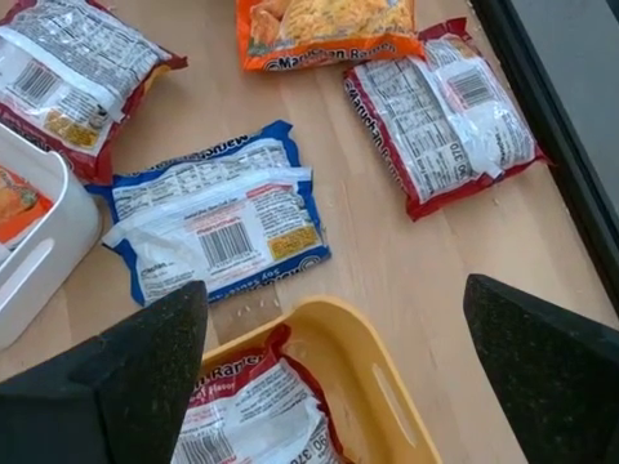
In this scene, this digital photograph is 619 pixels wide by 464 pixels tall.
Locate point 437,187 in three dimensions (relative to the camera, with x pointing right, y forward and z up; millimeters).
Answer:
(91, 303, 32)

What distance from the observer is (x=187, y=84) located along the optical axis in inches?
13.22

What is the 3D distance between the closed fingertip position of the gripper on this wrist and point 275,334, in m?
0.147

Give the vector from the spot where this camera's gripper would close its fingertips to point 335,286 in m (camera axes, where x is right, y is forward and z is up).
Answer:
(0.012, 0.196, -0.021)

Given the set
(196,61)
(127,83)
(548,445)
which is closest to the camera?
(548,445)

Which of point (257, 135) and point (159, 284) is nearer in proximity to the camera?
point (159, 284)

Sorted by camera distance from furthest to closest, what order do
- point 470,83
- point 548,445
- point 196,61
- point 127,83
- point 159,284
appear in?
point 196,61, point 470,83, point 127,83, point 159,284, point 548,445

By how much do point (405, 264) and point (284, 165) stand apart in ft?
0.379

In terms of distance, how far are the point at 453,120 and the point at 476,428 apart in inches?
8.43

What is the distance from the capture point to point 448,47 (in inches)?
13.04

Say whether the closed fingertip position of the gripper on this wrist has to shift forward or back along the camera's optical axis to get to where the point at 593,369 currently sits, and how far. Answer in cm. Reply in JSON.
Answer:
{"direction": "back", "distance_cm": 4.4}

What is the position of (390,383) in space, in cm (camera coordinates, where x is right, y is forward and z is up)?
(4.3, 22.5, -8.0)

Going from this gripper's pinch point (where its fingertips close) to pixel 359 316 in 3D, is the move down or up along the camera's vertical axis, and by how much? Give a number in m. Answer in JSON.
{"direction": "down", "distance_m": 0.026}

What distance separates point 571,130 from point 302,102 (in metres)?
0.215

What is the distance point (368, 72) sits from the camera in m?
0.334

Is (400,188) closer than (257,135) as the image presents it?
No

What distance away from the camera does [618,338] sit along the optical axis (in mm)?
71

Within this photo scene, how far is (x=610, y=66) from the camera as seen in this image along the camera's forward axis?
146.4 cm

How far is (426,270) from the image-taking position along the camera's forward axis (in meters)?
0.316

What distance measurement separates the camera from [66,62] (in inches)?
11.29

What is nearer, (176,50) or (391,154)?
(391,154)

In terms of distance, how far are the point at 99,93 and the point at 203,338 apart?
241mm

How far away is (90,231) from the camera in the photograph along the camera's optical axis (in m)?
0.280

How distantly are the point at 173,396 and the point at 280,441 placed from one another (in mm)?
169

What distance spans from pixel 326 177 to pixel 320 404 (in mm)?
164

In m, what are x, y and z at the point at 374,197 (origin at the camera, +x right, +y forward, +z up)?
(0.050, 0.326, 0.026)

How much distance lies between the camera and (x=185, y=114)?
0.329 m
